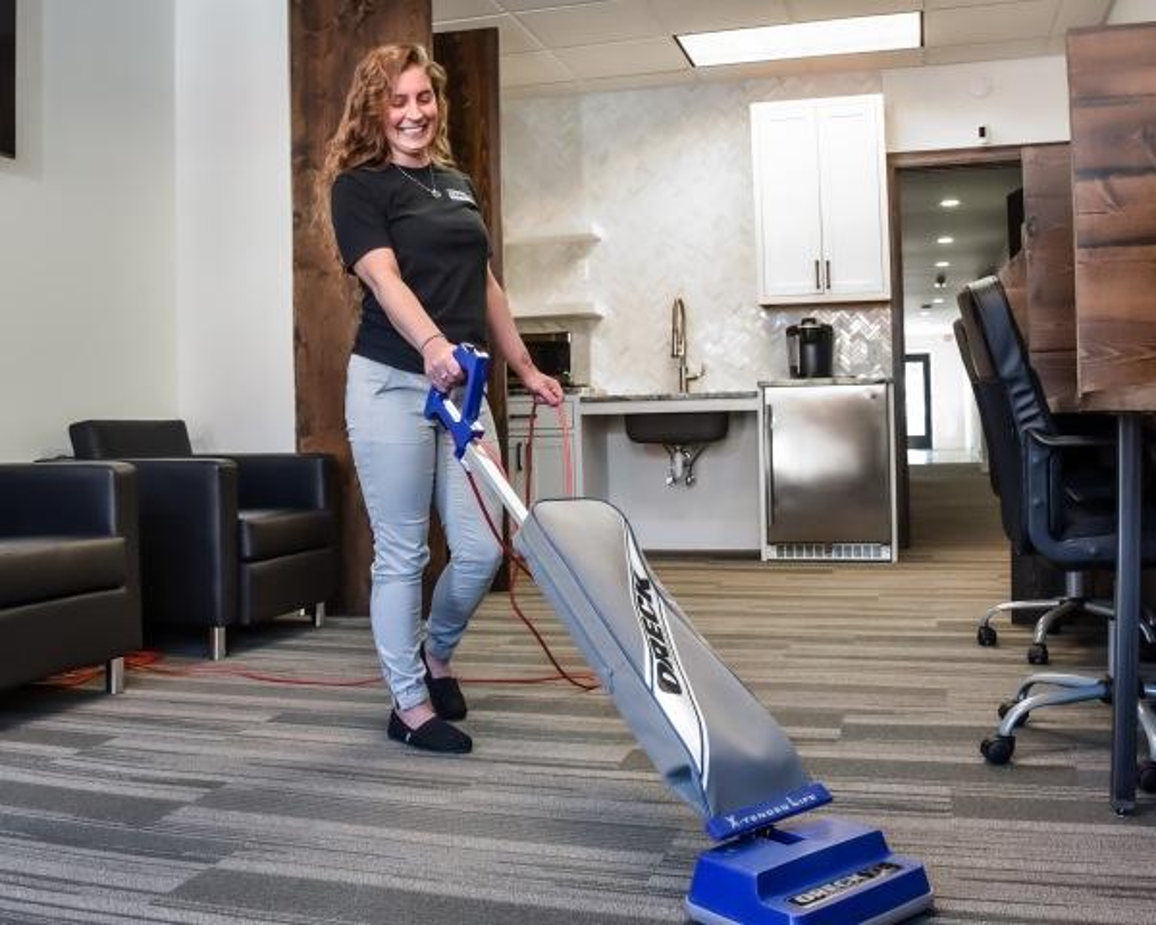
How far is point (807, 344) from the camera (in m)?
5.63
